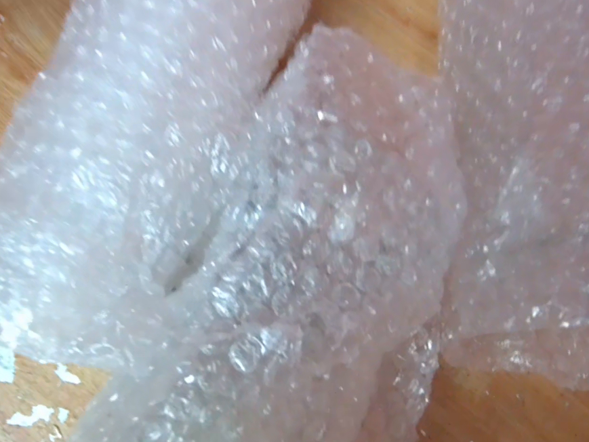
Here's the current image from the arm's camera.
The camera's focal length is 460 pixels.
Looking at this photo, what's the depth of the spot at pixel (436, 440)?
9.2 inches

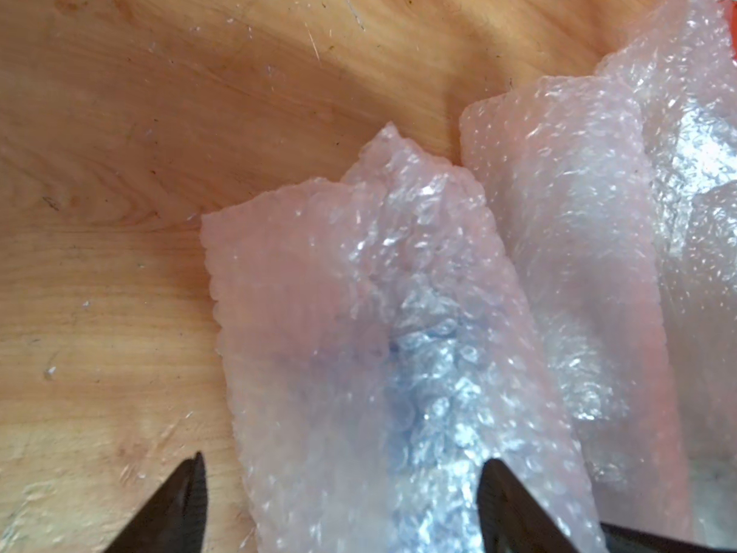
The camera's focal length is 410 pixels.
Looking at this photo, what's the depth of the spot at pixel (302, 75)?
8.0 inches

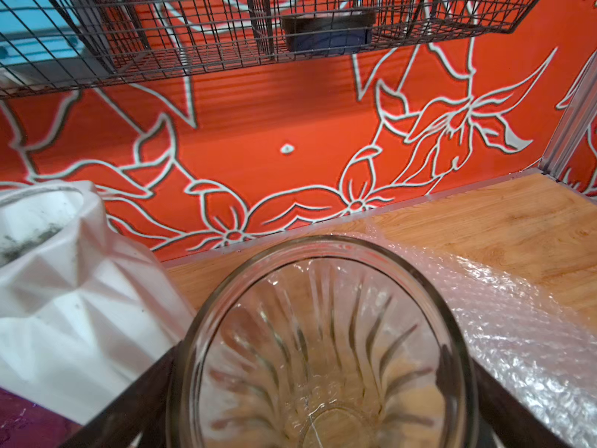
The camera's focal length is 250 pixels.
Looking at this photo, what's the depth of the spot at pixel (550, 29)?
14.2 inches

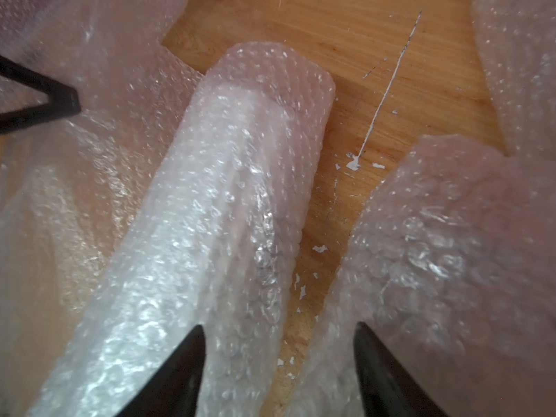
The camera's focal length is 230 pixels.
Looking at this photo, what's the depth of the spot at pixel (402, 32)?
9.2 inches

